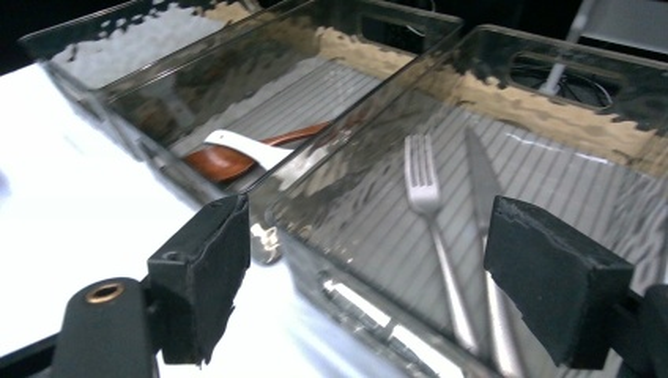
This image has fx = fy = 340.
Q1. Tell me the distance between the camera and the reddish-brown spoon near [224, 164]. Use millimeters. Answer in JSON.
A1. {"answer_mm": 280}

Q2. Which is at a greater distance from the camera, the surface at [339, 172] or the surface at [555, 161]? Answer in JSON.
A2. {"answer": "surface at [555, 161]"}

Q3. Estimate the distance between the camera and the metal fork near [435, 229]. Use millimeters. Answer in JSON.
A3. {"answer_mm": 244}

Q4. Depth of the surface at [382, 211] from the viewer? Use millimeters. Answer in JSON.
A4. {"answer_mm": 256}

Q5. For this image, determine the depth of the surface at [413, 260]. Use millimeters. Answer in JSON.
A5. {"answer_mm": 229}

